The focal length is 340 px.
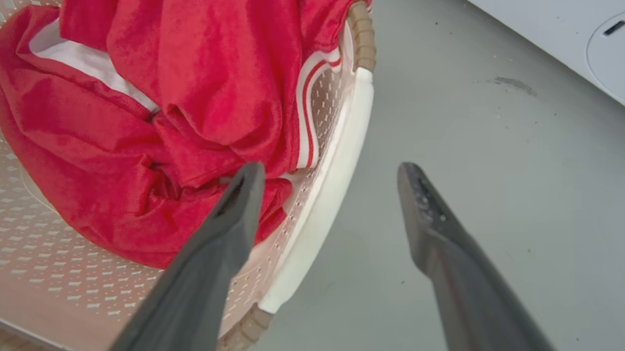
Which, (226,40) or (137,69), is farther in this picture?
(137,69)

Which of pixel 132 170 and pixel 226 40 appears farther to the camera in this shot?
pixel 132 170

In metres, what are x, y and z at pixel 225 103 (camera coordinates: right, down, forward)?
(-0.058, -0.048, 0.224)

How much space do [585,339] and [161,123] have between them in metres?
0.41

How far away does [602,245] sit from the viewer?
30.9 cm

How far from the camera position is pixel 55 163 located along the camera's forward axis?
10.49 inches

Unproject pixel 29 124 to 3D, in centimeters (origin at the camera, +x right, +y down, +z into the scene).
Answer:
(-22.2, -4.0, 26.2)

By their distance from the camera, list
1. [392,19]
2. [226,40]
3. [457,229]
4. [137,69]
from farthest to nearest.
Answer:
[392,19] > [137,69] > [226,40] > [457,229]

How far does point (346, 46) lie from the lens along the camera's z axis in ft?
0.62

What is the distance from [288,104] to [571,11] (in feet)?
0.83

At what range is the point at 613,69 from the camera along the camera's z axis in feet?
0.92

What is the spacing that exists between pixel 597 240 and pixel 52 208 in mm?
483

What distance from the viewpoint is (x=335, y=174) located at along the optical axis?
0.16 m

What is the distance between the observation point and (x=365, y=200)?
317 mm

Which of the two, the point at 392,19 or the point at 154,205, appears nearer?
the point at 154,205

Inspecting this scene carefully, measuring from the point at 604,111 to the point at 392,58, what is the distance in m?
0.23

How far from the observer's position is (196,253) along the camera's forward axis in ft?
0.27

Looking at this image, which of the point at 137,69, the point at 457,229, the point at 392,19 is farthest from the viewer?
the point at 392,19

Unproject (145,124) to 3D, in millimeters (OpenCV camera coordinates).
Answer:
(-135, -42, 274)

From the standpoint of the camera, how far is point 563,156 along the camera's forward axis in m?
0.32

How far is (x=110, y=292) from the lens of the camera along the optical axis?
0.22m

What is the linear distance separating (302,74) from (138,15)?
12.6cm

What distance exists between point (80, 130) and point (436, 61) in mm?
334
